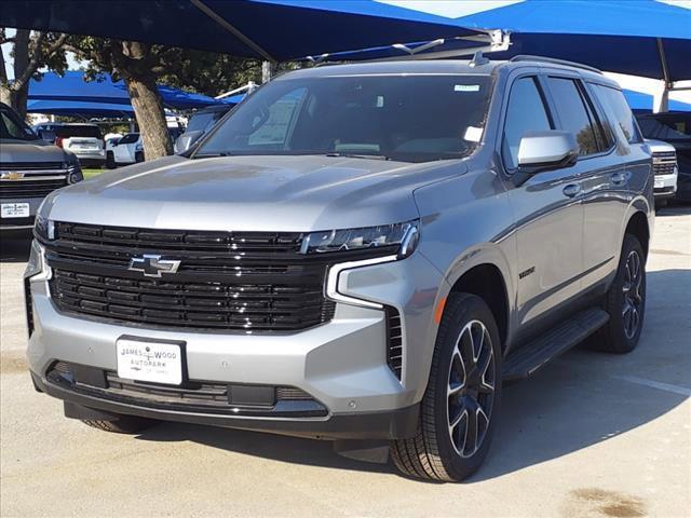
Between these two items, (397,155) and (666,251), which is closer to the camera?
(397,155)

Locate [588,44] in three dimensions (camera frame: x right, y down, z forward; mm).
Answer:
(5372, -4729, 19172)

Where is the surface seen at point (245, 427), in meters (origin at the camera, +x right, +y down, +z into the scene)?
(-0.39, 0.65, 3.35)

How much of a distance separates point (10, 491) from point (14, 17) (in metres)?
10.4

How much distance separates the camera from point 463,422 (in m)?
3.81

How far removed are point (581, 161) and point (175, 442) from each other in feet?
9.44

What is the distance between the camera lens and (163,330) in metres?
3.39

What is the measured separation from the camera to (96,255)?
3.55 meters

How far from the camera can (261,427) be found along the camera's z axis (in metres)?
3.33

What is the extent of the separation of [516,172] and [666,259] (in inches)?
255

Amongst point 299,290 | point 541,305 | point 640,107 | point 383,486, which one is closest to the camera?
point 299,290

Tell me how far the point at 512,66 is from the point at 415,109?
0.66 metres

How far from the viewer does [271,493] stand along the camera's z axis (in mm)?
3750

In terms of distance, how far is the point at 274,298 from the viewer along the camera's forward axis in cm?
326

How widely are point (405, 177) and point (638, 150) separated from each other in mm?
3377

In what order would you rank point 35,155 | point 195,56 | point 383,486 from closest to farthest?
point 383,486, point 35,155, point 195,56

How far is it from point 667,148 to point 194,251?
12943 mm

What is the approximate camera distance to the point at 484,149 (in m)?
4.19

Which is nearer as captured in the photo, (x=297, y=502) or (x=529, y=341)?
(x=297, y=502)

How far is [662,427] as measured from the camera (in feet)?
15.1

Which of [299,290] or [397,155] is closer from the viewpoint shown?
[299,290]

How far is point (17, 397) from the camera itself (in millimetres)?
5129

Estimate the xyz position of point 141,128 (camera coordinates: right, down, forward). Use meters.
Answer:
(-4.07, -2.60, 17.36)
